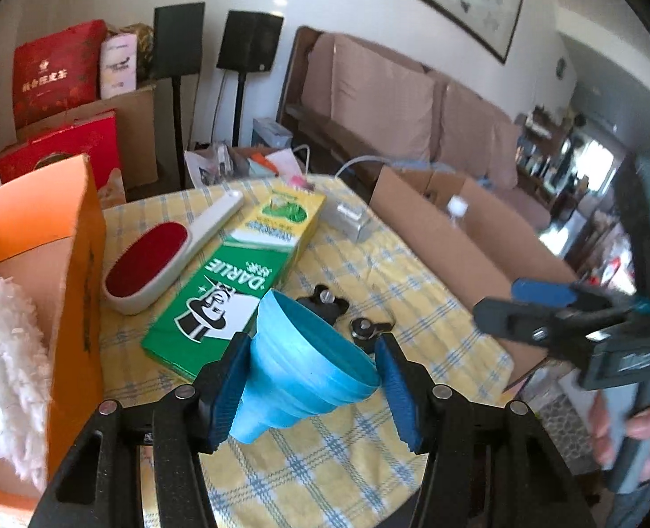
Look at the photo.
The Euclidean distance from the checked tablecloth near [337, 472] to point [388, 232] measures 289 millimetres.
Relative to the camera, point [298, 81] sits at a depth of 908 millimetres.
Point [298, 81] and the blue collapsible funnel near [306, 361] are 1118 millimetres apart.
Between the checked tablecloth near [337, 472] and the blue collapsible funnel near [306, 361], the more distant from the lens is the checked tablecloth.
